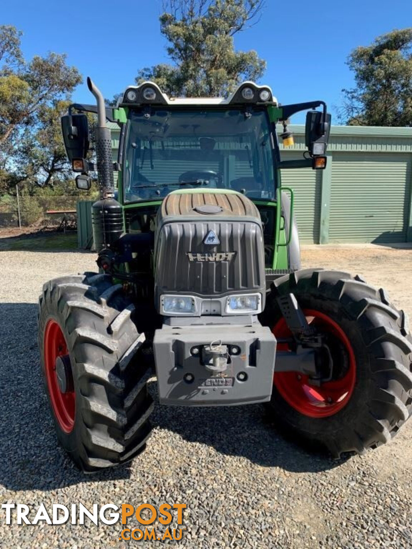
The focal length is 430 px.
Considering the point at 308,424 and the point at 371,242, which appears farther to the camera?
the point at 371,242

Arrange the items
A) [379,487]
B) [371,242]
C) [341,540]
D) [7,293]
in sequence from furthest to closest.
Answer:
[371,242] → [7,293] → [379,487] → [341,540]

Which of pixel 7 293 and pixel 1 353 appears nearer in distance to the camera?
pixel 1 353

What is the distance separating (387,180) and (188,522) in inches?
596

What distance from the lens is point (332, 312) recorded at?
2809 millimetres

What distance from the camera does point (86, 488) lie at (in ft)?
8.61

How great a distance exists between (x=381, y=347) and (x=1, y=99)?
68.4 feet

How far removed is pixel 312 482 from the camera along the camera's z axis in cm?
267

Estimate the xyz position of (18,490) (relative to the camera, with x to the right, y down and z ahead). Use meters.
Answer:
(-1.13, 1.30, 2.62)

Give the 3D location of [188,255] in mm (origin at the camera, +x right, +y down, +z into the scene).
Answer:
(-105, -115, 2574)

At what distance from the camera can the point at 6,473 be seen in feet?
9.09

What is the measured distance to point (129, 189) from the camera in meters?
3.84

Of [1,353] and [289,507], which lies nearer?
[289,507]

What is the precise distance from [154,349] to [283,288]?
1155mm

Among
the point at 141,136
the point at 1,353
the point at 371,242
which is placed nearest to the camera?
the point at 141,136

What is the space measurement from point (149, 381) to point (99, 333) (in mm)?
1630

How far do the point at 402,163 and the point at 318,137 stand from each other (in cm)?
1326

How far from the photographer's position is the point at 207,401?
7.98 feet

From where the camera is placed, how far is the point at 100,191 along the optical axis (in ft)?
12.1

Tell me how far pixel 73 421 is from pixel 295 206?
12999 mm

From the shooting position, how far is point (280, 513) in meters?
2.40

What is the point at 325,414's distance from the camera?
9.53 feet

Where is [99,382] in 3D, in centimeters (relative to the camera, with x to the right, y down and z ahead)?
(-61, 61, 246)
